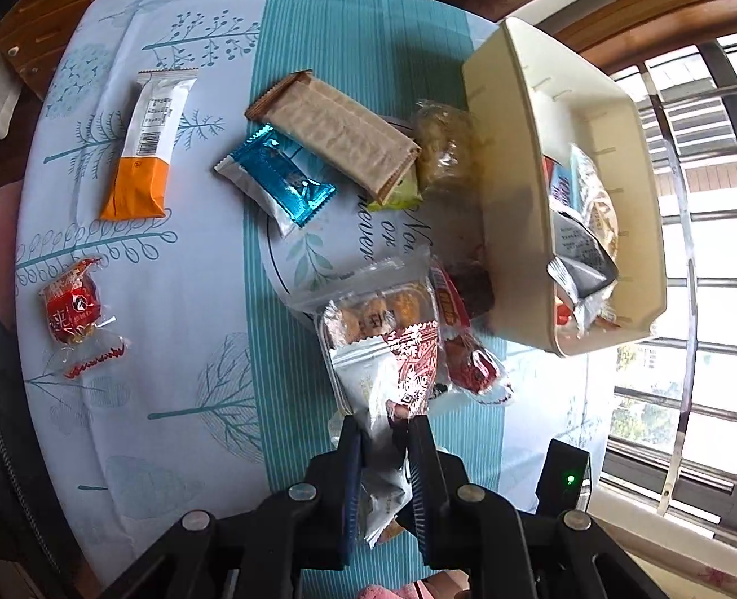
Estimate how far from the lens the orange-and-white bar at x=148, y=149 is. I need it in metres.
0.191 m
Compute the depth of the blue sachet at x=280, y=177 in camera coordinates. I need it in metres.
0.222 m
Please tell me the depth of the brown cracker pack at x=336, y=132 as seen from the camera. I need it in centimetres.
23.5 cm
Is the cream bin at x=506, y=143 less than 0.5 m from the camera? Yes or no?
yes
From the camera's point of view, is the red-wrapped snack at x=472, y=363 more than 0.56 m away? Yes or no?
no
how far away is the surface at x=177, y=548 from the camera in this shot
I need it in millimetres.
50 mm
